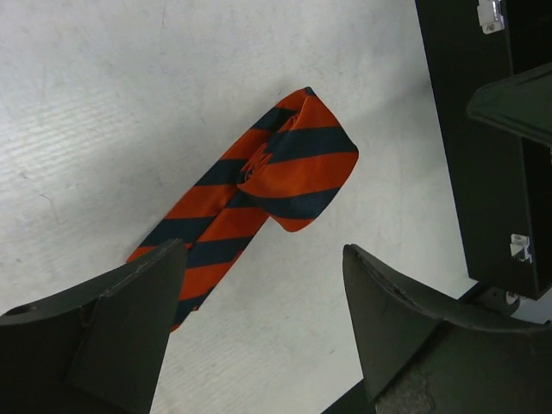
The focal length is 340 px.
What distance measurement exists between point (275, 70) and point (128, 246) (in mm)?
173

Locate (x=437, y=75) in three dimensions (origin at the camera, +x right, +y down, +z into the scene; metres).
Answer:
(0.162, -0.134, 0.334)

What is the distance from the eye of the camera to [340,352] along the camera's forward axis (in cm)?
34.2

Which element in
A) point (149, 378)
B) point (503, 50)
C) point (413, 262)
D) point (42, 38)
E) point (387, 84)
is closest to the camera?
point (149, 378)

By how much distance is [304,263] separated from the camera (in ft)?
1.00

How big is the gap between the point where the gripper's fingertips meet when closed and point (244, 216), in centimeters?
11.7

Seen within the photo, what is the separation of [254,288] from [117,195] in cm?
13.1

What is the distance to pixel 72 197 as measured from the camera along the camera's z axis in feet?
0.71

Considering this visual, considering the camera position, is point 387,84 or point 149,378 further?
point 387,84

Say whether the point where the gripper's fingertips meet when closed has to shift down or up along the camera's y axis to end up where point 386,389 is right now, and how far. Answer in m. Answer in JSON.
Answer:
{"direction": "down", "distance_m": 0.031}

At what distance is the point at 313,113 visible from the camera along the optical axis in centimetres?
22.5

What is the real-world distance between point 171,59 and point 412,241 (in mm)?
291

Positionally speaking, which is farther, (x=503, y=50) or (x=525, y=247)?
(x=525, y=247)

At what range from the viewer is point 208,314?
272 millimetres

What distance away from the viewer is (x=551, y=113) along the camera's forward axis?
151 millimetres

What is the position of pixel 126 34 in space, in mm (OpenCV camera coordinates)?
(-96, -115, 217)

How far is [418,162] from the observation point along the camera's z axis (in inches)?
13.84

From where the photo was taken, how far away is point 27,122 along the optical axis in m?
0.20

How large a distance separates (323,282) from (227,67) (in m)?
0.20

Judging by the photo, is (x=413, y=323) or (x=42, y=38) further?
(x=42, y=38)

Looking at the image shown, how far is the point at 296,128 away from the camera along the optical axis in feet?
0.71

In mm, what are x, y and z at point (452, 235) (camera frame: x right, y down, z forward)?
(208, 28, 393)

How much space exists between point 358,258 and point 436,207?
0.959ft

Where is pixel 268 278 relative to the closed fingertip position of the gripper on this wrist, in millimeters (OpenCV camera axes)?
(0, 41, 143)

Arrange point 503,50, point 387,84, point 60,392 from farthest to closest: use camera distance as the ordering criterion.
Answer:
point 387,84, point 503,50, point 60,392

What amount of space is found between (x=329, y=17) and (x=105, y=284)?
0.28 m

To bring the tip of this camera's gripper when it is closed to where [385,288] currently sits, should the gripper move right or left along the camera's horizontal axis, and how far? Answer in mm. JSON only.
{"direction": "right", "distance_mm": 35}
